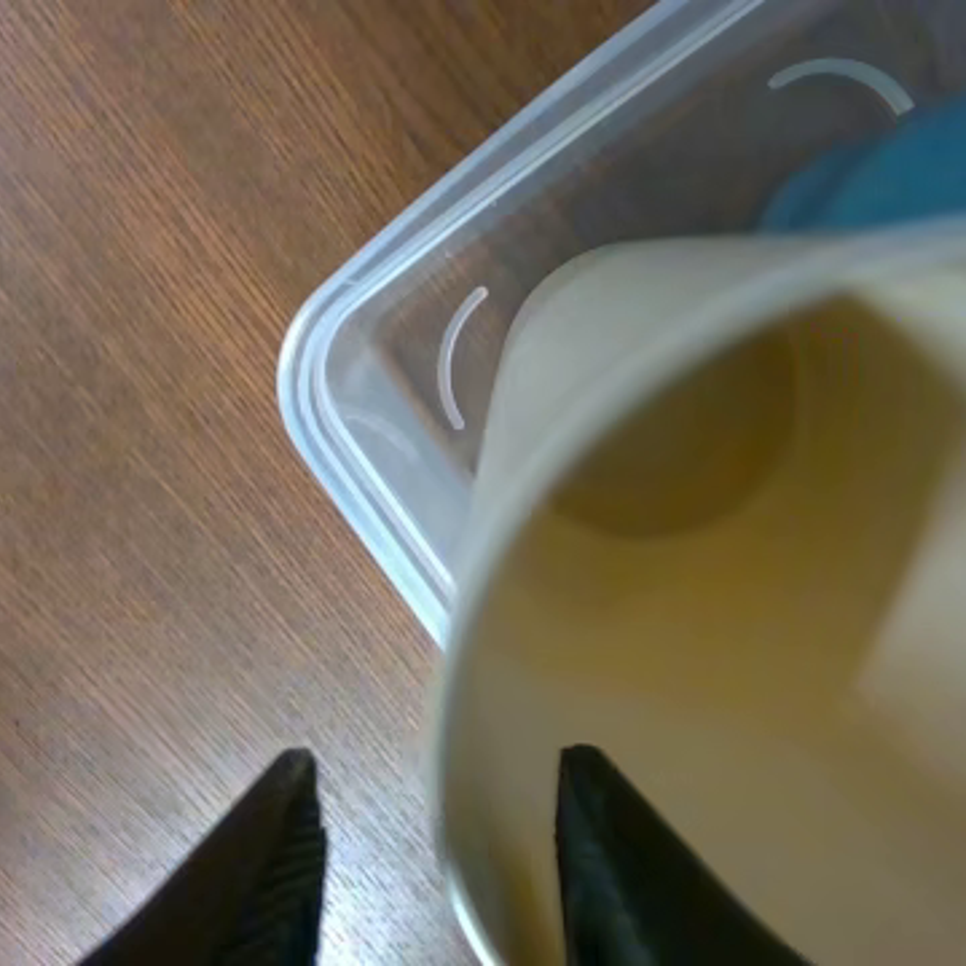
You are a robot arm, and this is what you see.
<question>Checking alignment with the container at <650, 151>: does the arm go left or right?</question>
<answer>right</answer>
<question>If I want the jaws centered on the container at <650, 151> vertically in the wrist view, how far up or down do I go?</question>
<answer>up 0.050 m</answer>
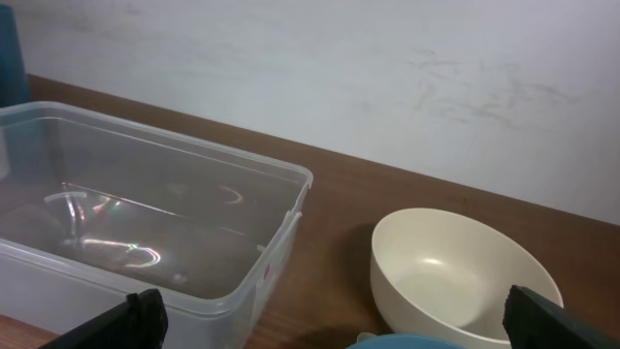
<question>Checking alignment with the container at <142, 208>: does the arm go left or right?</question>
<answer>left</answer>
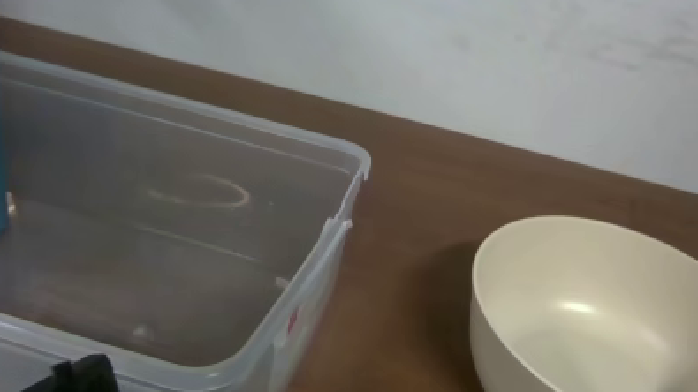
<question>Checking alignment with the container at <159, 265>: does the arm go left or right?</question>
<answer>left</answer>
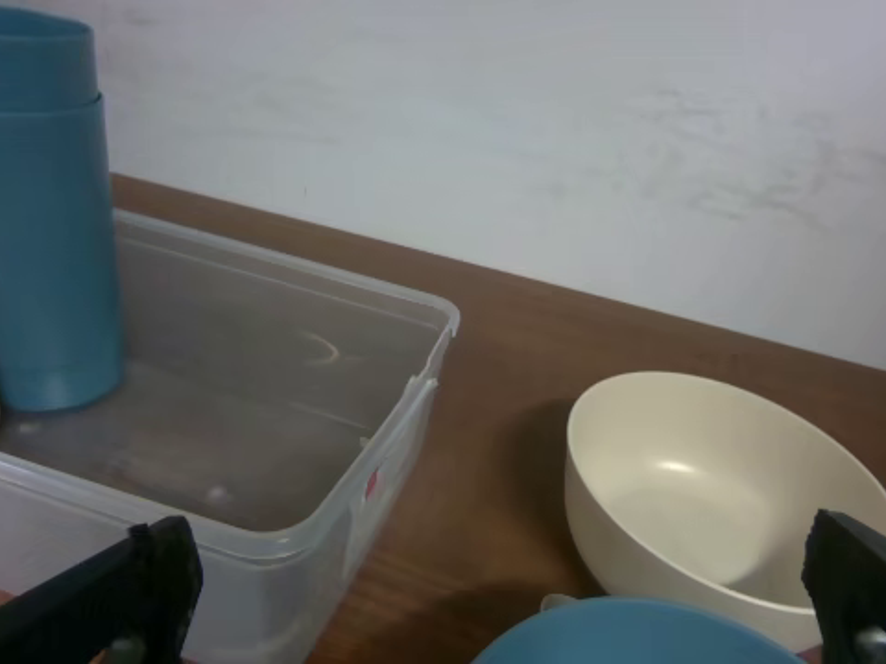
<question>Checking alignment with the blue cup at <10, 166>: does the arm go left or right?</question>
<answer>left</answer>
